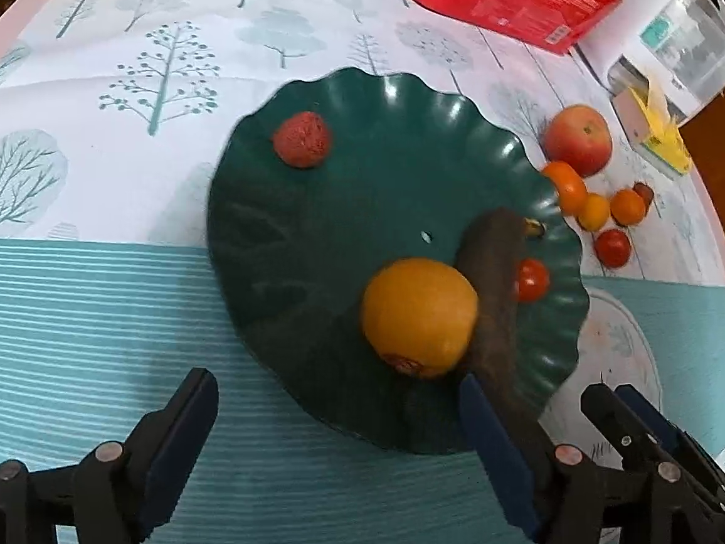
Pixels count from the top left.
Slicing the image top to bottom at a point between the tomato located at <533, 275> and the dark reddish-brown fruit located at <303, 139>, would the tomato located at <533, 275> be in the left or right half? right
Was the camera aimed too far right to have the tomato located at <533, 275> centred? no
